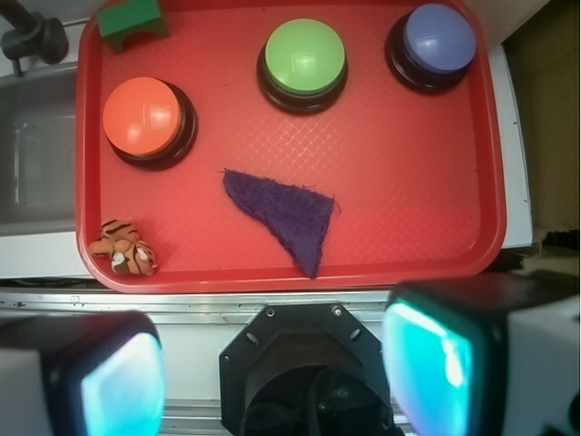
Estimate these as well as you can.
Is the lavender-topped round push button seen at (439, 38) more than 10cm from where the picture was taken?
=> Yes
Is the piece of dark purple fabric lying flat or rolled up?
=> It is lying flat.
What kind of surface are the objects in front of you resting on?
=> They are resting on a red plastic tray with a raised rim.
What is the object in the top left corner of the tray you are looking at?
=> A green arch-shaped toy block
